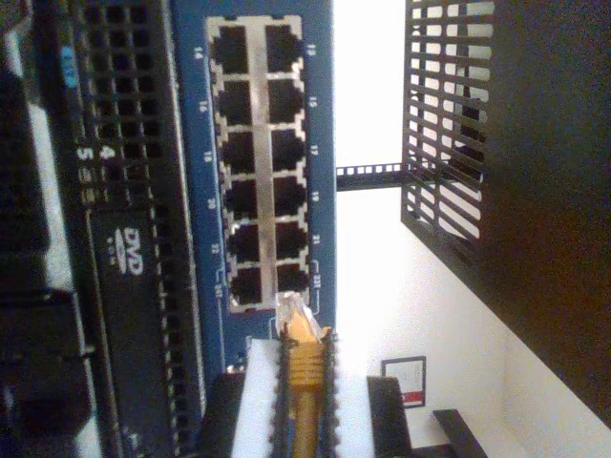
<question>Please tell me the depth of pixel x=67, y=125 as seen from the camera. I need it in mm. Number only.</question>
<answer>148</answer>
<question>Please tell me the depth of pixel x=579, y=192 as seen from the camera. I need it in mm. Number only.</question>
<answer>316</answer>
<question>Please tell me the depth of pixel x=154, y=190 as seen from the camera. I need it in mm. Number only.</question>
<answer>158</answer>
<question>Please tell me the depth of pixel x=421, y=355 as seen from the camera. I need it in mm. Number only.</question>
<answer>4583</answer>
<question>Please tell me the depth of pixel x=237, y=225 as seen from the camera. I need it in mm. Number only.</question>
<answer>176</answer>
